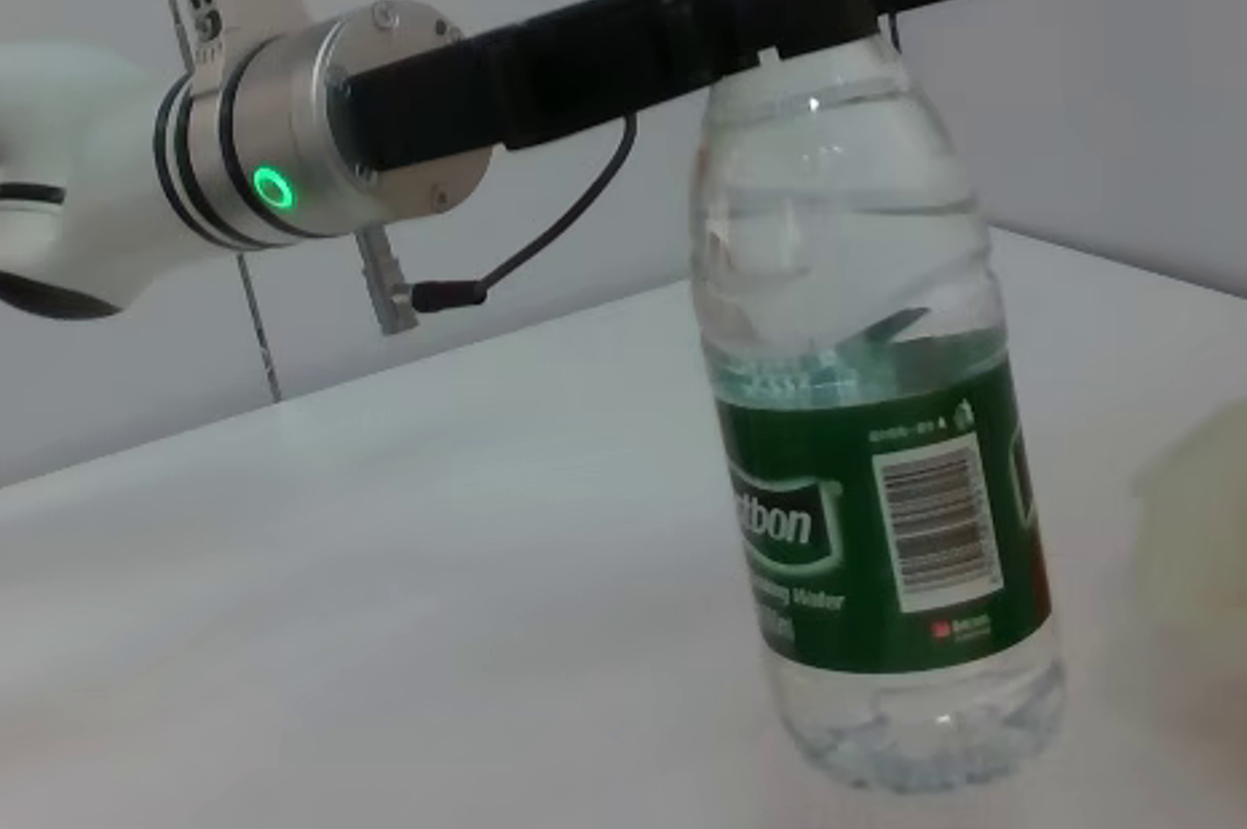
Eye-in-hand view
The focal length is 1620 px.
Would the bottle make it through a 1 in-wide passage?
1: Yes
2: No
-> 2
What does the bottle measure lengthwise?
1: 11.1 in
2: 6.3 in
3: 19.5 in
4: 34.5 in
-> 2
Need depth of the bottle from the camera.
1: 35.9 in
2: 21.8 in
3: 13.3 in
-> 3
